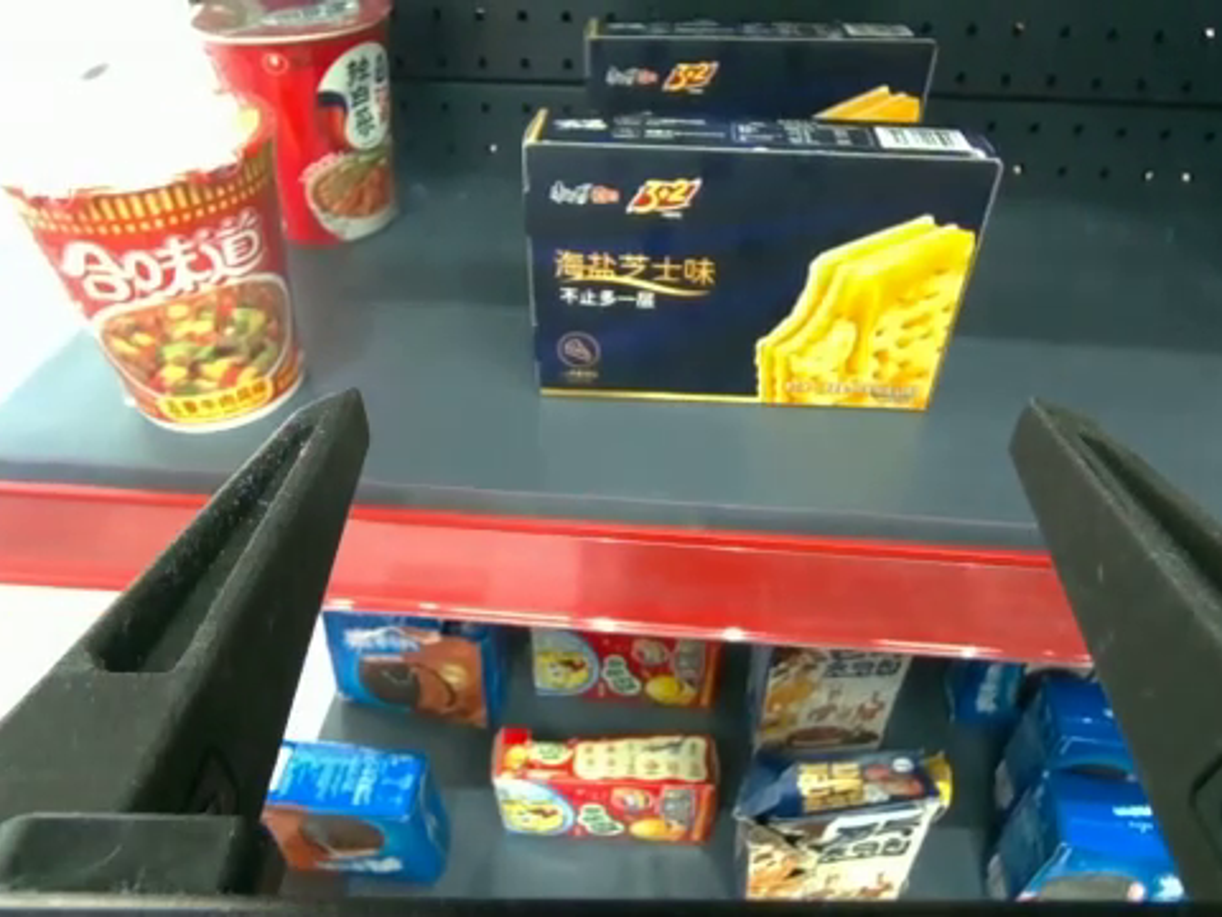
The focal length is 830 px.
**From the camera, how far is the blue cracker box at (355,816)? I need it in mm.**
536 millimeters

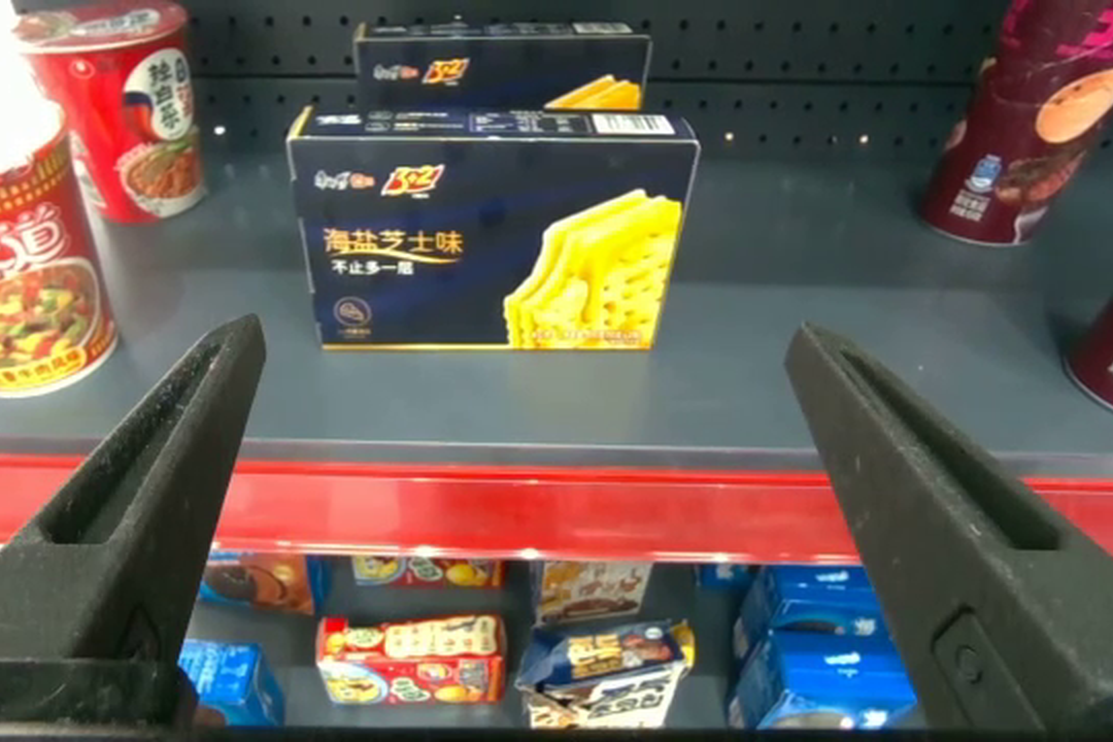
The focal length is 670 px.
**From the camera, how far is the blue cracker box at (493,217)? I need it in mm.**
277 millimeters

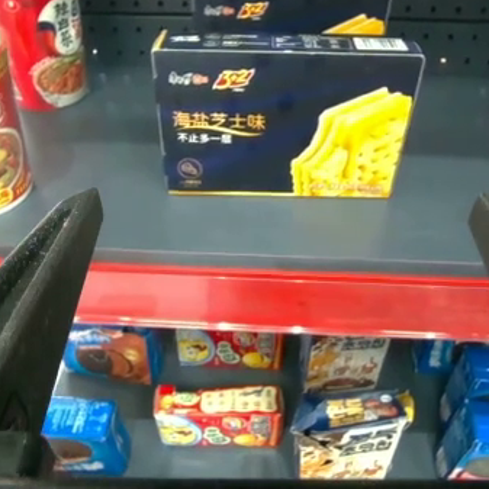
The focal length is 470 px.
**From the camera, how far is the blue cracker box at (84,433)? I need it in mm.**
531 millimeters

